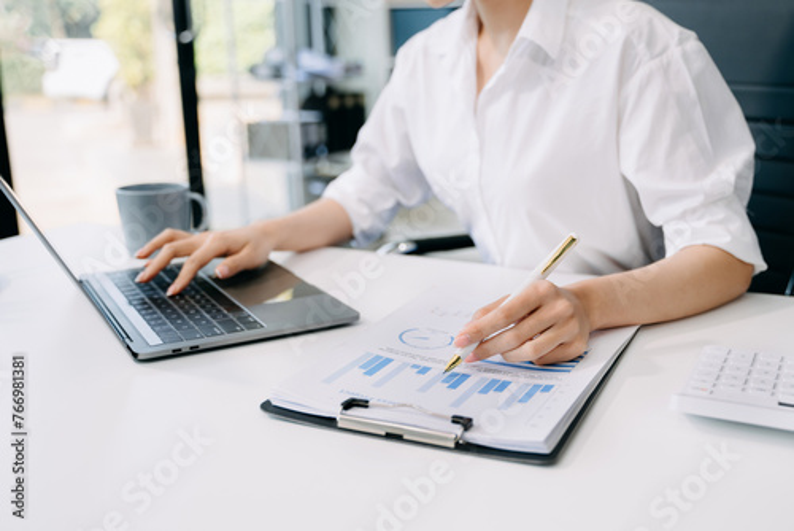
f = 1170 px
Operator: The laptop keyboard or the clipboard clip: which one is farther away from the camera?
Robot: Probably the laptop keyboard.
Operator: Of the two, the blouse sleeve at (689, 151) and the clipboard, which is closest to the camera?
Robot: The nearer one is the clipboard.
